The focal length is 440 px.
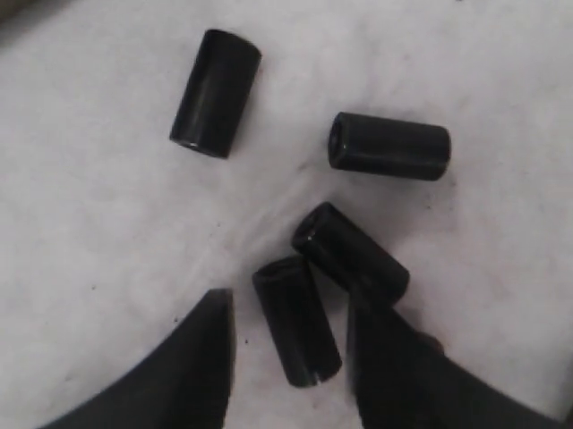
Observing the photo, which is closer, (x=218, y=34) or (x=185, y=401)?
(x=185, y=401)

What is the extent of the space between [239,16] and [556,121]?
117mm

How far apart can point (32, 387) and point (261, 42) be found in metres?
0.122

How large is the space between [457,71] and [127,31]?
107 mm

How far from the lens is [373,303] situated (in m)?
0.103

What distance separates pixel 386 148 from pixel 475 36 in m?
0.058

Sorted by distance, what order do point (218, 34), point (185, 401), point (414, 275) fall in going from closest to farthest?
1. point (185, 401)
2. point (218, 34)
3. point (414, 275)

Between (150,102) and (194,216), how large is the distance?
3.7cm

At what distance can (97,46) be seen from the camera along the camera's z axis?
129 millimetres

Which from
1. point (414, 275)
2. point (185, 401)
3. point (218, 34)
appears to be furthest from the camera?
point (414, 275)

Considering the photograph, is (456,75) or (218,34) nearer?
(218,34)

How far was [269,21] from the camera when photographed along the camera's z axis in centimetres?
13.8

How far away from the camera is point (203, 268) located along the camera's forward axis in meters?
0.136

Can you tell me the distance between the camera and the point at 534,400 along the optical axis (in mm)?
161

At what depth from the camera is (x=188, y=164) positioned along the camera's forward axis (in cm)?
13.4

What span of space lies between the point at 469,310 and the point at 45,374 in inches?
5.35

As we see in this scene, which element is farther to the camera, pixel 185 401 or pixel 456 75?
pixel 456 75

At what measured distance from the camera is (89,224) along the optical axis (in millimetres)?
129

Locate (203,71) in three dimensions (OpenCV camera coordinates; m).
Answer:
(-0.023, -0.034, 0.122)

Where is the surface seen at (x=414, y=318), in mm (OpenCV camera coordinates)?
(43, 42, 151)

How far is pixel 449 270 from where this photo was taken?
0.153 meters

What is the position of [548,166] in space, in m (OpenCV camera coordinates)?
(0.093, -0.010, 0.160)

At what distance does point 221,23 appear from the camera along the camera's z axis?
0.135m
